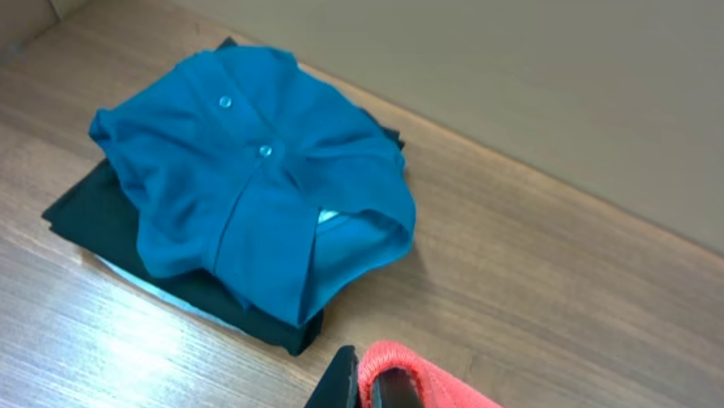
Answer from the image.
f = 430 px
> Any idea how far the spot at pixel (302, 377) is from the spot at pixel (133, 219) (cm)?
20 centimeters.
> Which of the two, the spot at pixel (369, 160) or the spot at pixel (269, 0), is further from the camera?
The spot at pixel (269, 0).
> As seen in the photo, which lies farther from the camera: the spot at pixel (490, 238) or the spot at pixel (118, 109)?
The spot at pixel (490, 238).
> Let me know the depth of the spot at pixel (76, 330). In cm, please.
37 centimeters.
